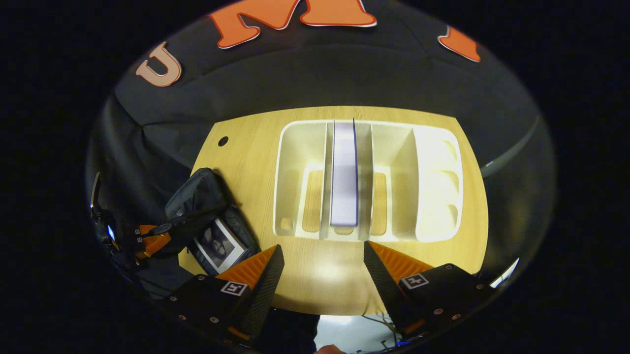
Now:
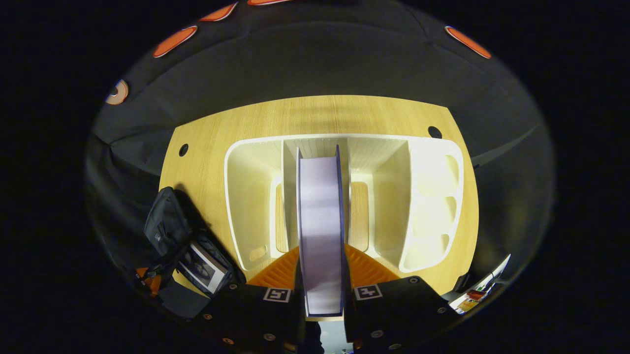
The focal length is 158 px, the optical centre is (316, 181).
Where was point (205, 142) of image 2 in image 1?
[246, 135]
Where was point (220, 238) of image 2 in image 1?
[247, 217]
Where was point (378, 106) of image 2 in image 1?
[395, 116]
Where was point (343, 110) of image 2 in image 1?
[367, 118]
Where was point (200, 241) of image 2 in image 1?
[227, 217]
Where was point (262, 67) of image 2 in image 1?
[305, 77]
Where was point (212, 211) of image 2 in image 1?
[246, 192]
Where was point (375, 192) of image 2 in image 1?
[392, 181]
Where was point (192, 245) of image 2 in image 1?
[217, 220]
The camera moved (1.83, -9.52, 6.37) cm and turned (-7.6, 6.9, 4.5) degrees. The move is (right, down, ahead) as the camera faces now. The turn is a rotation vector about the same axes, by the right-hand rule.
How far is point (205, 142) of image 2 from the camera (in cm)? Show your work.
Match in image 1: (246, 135)
Lens distortion: too large to triangulate
Depth ≈ 42.4 cm
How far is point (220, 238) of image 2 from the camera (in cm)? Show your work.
Match in image 1: (247, 217)
Lens distortion: too large to triangulate
Depth ≈ 35.4 cm
